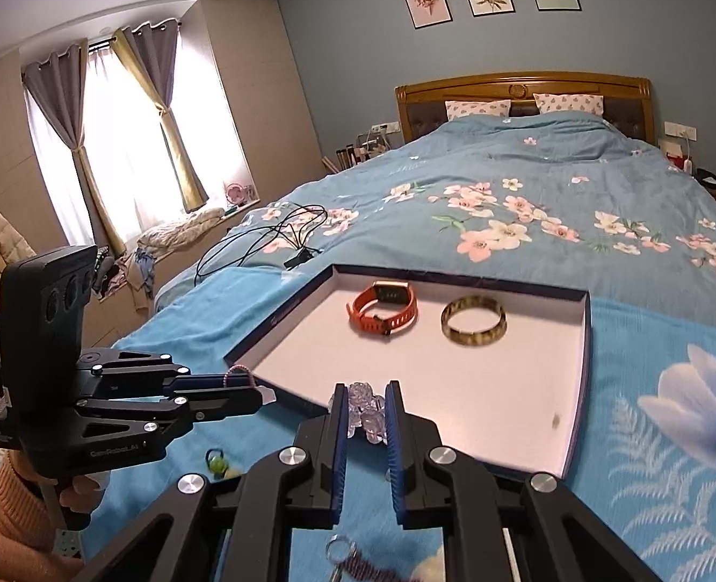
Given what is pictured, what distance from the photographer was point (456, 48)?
175.8cm

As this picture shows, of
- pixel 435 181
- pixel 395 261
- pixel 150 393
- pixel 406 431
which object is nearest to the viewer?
pixel 406 431

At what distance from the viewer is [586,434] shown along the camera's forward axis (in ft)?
0.553

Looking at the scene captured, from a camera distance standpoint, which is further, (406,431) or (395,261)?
(395,261)

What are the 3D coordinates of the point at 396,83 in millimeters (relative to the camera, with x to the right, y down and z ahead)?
(287, -1608, 2169)

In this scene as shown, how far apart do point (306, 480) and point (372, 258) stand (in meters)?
0.549

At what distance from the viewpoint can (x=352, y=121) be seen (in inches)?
101.84

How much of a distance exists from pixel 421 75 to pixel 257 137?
1367mm

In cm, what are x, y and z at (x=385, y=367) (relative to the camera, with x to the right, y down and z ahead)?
(2.4, 6.6, 28.1)

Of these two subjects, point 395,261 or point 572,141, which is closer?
point 395,261

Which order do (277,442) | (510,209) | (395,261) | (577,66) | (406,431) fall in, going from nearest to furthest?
(406,431) < (277,442) < (395,261) < (510,209) < (577,66)

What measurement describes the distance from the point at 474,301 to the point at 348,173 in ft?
4.235

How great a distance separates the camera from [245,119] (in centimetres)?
226.8

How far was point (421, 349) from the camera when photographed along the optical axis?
28.7 centimetres

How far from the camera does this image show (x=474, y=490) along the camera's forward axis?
0.205ft

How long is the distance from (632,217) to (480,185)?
0.424 meters

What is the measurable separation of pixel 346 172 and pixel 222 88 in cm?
153.3

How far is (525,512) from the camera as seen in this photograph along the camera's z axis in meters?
0.057

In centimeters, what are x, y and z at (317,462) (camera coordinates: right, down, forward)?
(-1.1, 4.4, 7.7)

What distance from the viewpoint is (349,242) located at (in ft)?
2.231

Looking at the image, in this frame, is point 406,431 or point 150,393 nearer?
point 406,431

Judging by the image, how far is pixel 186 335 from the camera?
414 millimetres

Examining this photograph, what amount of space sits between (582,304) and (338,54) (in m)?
2.858
